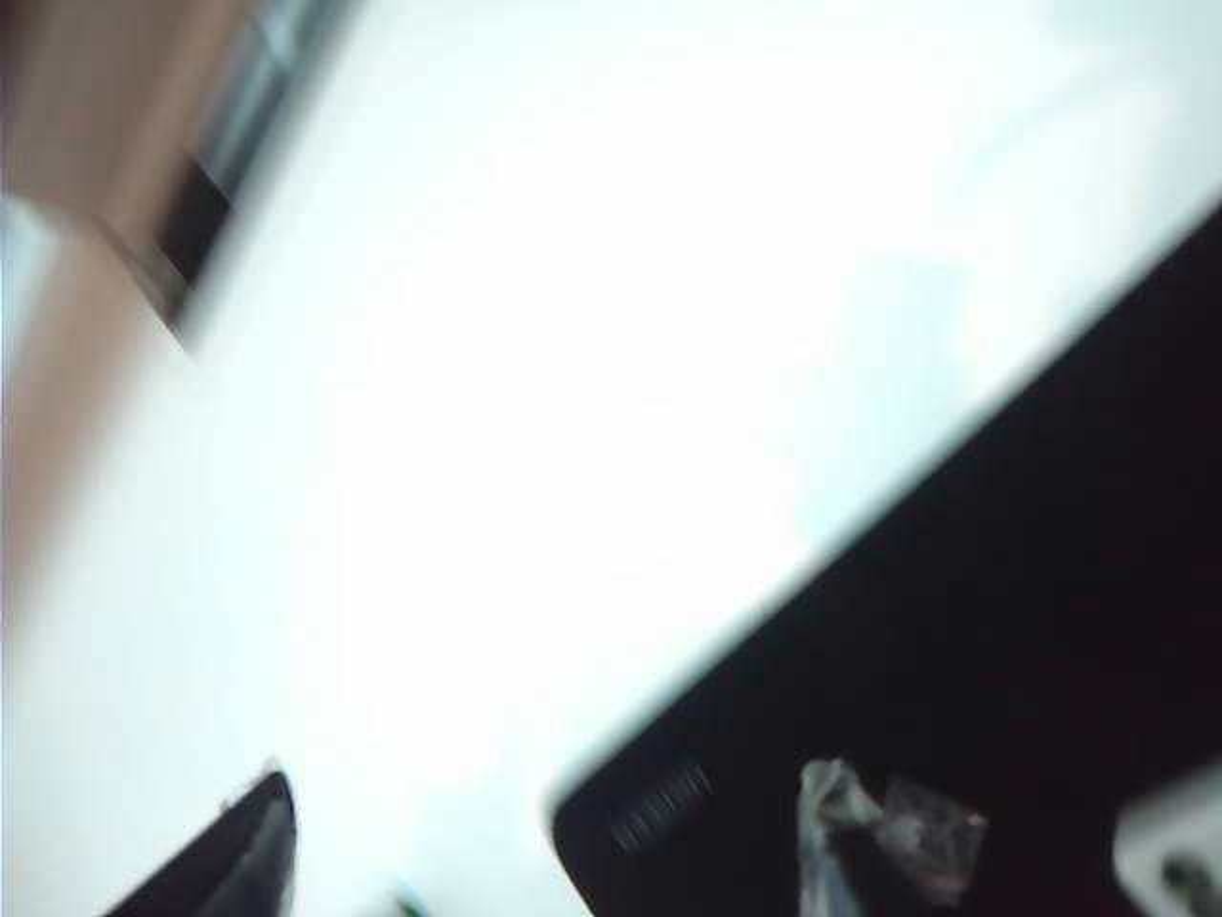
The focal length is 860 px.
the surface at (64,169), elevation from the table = 3.2 centimeters
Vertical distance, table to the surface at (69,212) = 2.5 centimeters
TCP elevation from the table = 12.6 centimeters
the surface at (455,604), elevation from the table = 0.0 centimeters
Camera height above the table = 20.0 centimeters
